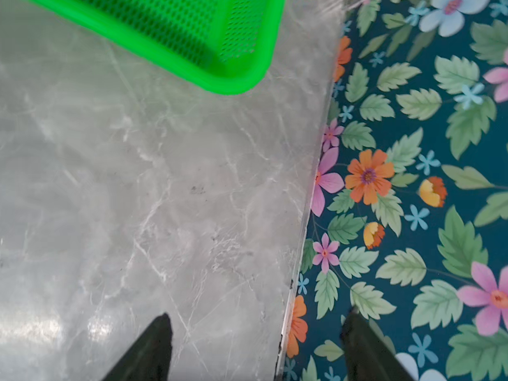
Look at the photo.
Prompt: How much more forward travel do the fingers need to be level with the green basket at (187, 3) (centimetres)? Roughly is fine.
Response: I'd say 33 cm.

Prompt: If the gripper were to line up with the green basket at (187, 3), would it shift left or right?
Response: I'd say left.

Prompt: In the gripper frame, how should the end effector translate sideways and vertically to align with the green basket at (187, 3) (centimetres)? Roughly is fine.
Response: Move 8 cm left and 11 cm up.

